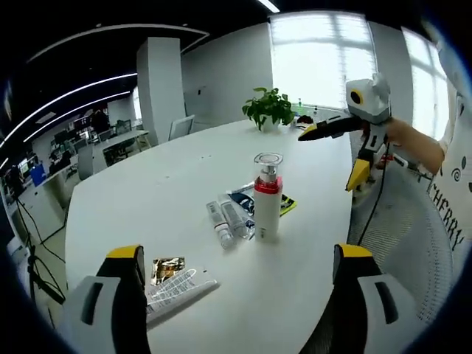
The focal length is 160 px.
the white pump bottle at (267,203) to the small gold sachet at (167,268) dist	21.4 cm
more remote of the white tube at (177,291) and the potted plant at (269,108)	the potted plant
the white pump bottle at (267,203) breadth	4.1 cm
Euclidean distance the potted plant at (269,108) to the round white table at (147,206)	91.4 cm
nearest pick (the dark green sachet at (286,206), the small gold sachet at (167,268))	the small gold sachet
